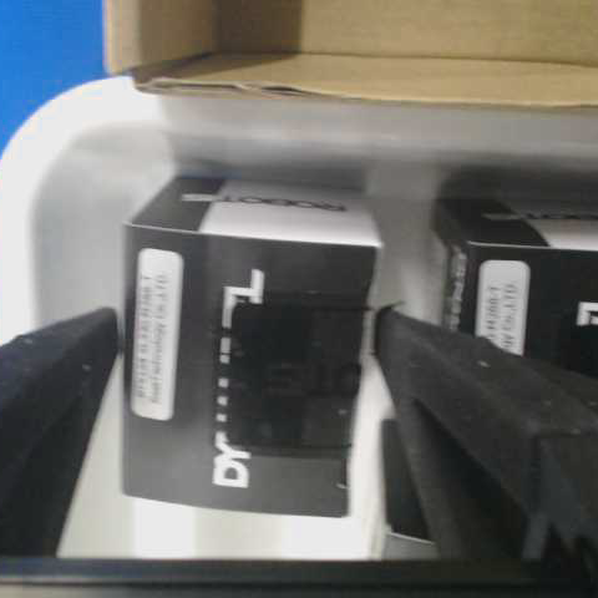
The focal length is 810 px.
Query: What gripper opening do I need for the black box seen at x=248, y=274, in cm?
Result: About 4.5 cm.
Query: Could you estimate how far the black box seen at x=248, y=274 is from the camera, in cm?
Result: About 15.0 cm.
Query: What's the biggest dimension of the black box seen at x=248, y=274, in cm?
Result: About 7.2 cm.
